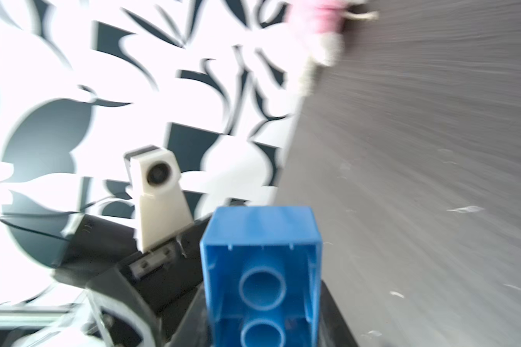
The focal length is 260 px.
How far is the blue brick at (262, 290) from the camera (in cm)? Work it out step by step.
Real size ≈ 3.1 cm
Edge pixels: (205, 290), (319, 290)
Size in pixels = 319 - 205 = 114 px
Distance = focal length * real size / size in pixels = 260 * 3.1 / 114 = 7.1 cm
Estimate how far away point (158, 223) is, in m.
0.220
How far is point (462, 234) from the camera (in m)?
0.242
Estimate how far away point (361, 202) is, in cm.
38.5
